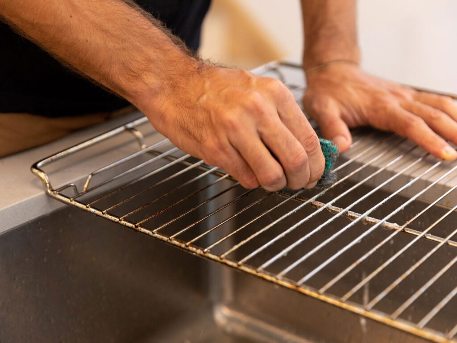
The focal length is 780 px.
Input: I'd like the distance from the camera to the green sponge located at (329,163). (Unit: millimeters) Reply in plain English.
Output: Measured from the camera, the green sponge located at (329,163) is 732mm away.
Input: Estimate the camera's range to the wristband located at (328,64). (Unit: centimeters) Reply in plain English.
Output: Looking through the camera, the wristband located at (328,64) is about 93.7cm away.
